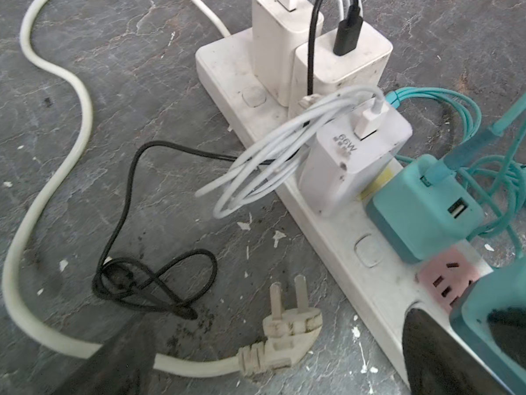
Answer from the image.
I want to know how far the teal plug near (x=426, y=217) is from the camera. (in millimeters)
Somewhere near 145 millimeters.
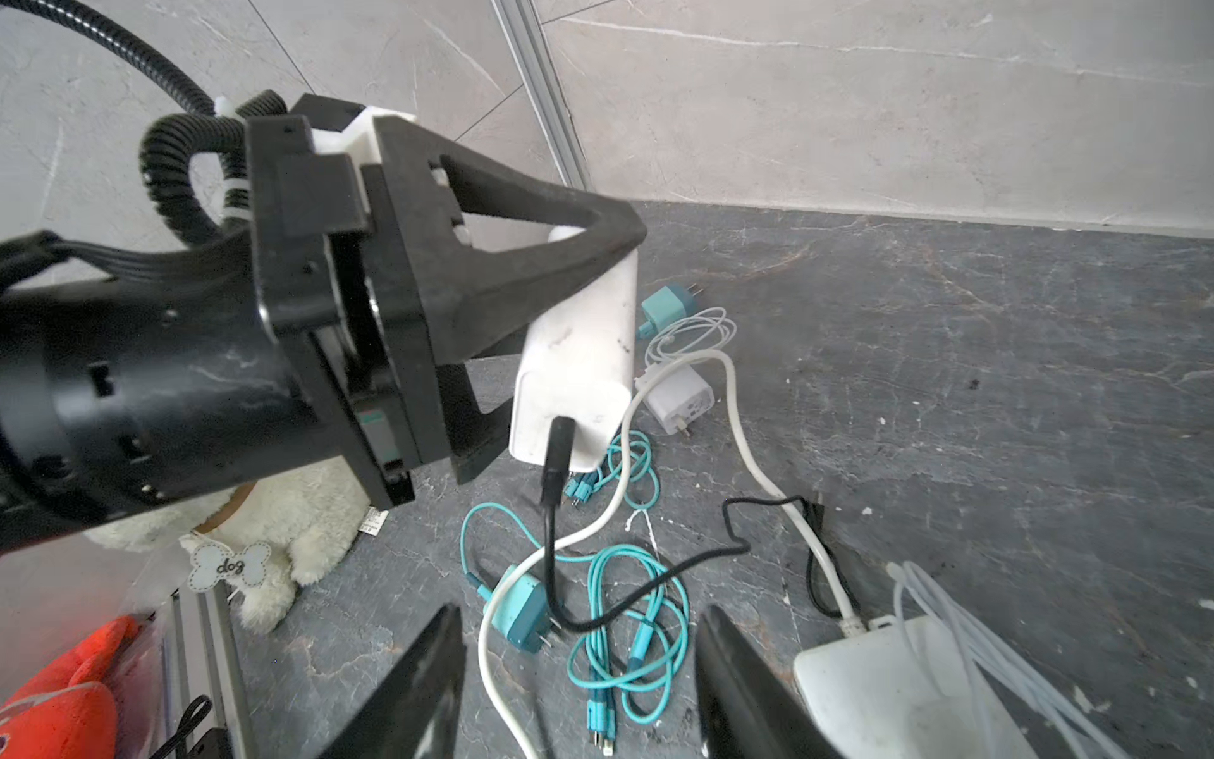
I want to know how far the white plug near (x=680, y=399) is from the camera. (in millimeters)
Somewhere near 360 millimeters.
